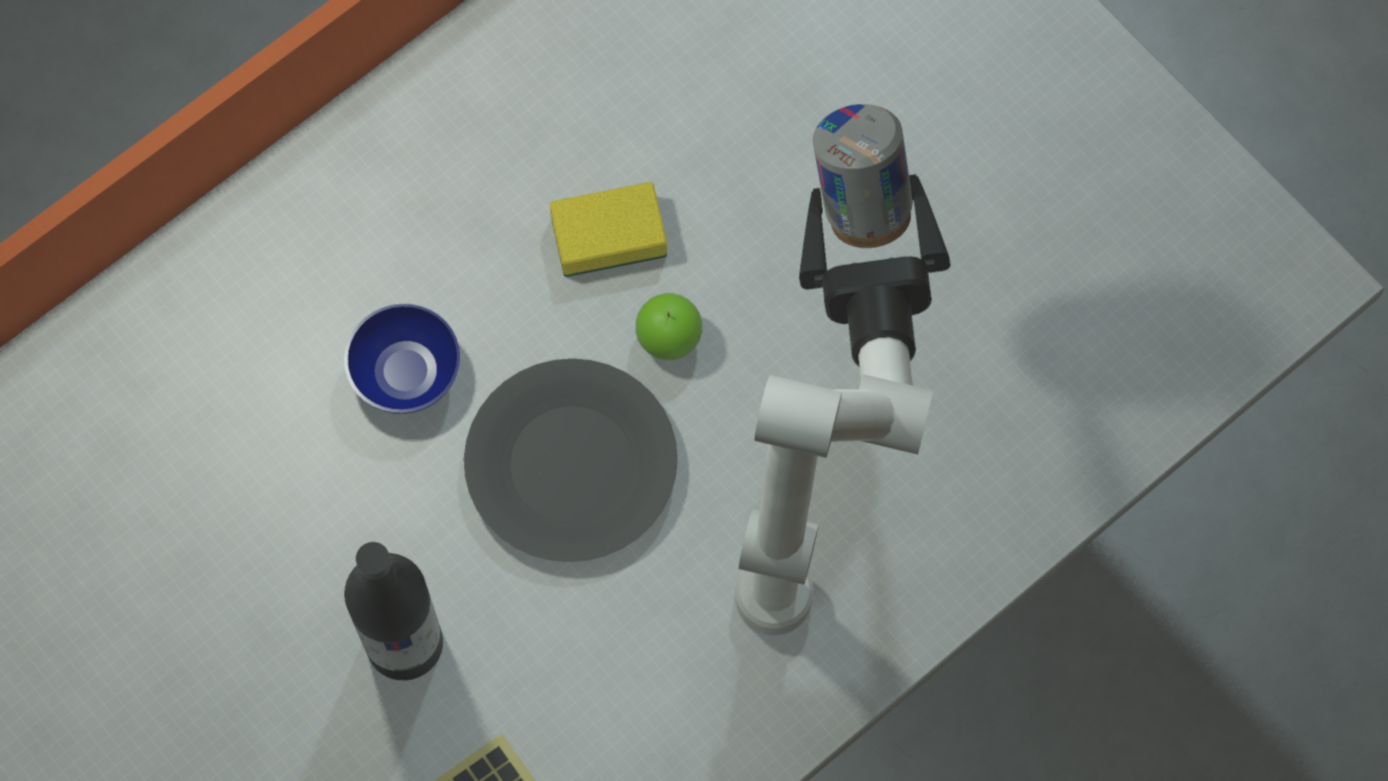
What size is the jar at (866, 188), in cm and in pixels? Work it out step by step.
True size ≈ 13.7 cm
Edge pixels: (852, 105), (876, 247)
Size in the image = √((876 - 852)² + (247 - 105)²) = 144 px
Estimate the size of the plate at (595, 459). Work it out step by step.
True size ≈ 21.1 cm
Edge pixels: (464, 459), (677, 459)
Size in the image = 677 - 464 = 213 px
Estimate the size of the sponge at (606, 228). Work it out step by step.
True size ≈ 10.8 cm
Edge pixels: (556, 239), (661, 218)
Size in the image = √((661 - 556)² + (239 - 218)²) = 107 px
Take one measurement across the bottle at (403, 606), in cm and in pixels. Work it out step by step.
True size ≈ 7.4 cm
Edge pixels: (353, 623), (431, 597)
Size in the image = √((431 - 353)² + (623 - 597)²) = 82 px
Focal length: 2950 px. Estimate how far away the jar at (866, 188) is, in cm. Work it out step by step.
Depth = focal length · true size / size in the image = 2950 · 13.7 / 144 = 280.7 cm
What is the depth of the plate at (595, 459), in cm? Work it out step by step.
Depth = focal length · true size / size in the image = 2950 · 21.1 / 213 = 292.2 cm
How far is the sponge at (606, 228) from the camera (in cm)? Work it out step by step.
Depth = focal length · true size / size in the image = 2950 · 10.8 / 107 = 297.8 cm
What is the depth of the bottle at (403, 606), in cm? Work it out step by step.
Depth = focal length · true size / size in the image = 2950 · 7.4 / 82 = 266.2 cm
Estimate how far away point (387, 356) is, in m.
2.97
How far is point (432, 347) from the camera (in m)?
2.97
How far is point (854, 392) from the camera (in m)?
2.52
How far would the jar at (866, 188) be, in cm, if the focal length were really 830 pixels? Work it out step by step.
Depth = focal length · true size / size in the image = 830 · 13.7 / 144 = 79.0 cm
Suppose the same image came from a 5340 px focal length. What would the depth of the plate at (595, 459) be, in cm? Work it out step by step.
Depth = focal length · true size / size in the image = 5340 · 21.1 / 213 = 529.0 cm
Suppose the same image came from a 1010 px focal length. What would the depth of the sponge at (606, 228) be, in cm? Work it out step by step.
Depth = focal length · true size / size in the image = 1010 · 10.8 / 107 = 101.9 cm
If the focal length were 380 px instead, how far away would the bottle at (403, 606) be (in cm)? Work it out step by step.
Depth = focal length · true size / size in the image = 380 · 7.4 / 82 = 34.3 cm
